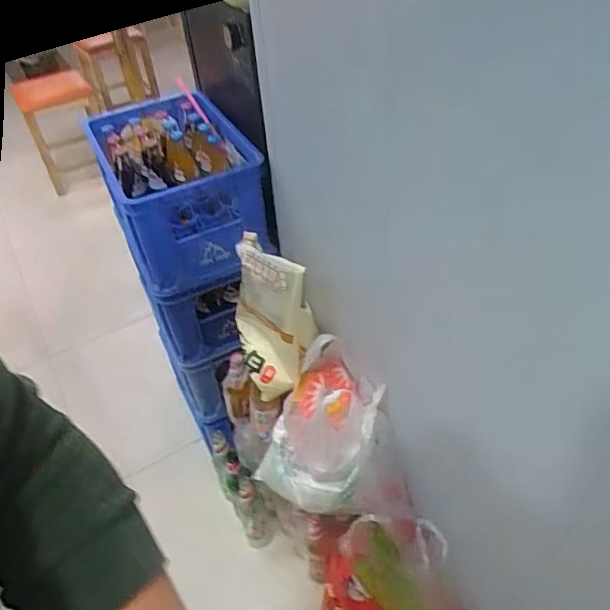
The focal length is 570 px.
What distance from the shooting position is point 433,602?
111.7 centimetres

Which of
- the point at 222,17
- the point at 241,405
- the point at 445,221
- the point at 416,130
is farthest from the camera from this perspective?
the point at 241,405

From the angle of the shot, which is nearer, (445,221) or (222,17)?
(445,221)

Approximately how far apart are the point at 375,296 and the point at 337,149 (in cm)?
34.2

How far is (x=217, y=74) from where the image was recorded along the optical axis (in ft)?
3.77

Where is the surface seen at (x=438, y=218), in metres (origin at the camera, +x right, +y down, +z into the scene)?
(0.190, -0.123, 0.815)

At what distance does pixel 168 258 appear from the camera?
1.10 m

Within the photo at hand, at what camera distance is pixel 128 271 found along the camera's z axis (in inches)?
107.78

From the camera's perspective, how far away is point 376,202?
89.7 centimetres

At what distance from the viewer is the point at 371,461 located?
3.475 feet

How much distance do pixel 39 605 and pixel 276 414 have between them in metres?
0.83

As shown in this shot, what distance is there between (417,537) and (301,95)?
0.79 m

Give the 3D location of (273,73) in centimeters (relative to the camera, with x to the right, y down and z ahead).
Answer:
(-5.0, -36.6, 90.3)

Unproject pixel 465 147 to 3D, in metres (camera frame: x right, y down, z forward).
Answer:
(0.170, -0.166, 0.604)

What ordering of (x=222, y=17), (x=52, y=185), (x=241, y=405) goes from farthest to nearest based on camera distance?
1. (x=52, y=185)
2. (x=241, y=405)
3. (x=222, y=17)

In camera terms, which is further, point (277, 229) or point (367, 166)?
point (277, 229)

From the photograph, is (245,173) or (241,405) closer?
(245,173)

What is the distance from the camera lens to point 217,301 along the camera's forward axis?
125.8 centimetres

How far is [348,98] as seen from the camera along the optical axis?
71.1 cm

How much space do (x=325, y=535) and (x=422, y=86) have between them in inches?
39.96

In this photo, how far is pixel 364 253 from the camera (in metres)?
1.07

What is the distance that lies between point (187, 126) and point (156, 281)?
36.3 cm

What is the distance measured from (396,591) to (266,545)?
0.43 meters
